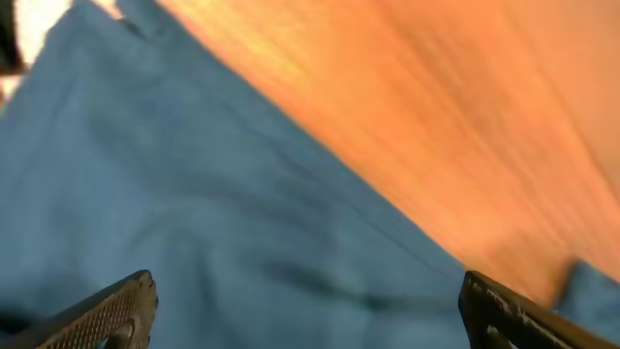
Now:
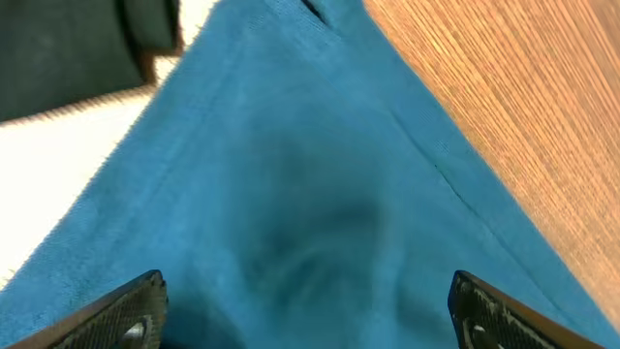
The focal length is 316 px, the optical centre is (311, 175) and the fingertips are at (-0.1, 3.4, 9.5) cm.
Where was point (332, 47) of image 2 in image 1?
[153, 57]
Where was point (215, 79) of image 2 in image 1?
[58, 92]
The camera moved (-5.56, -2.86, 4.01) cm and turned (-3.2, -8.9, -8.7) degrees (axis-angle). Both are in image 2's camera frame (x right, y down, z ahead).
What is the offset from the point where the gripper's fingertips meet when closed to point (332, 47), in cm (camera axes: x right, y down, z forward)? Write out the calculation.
In image 1: (153, 57)
Lens distortion: small
With the camera's turn undone = (153, 57) rotated by (3.2, 8.9, 8.7) degrees = (227, 26)
Parallax in x = 227 - 332 = -105 px
Pixels from centre = 227 - 311 = -84 px
Depth = (focal length * move right - pixels from centre * move ahead) / parallax = (316 * (-5.56) - (-84) * 4.01) / (-105) = (-1756.96 - (-336.84)) / (-105) = -1420.12 / (-105) = 13.5 cm
Right of the camera = (x - centre x) * depth / focal length = (332 - 311) * 13.5 / 316 = 0.9 cm
Down from the camera = (y - centre y) * depth / focal length = (47 - 175) * 13.5 / 316 = -5.5 cm
From the fingertips = (right, down, depth) - fingertips = (0.9, -5.5, 13.5) - (-0.1, 3.4, 9.5) = (1.0, -8.9, 4.0) cm
Between the fingers? no
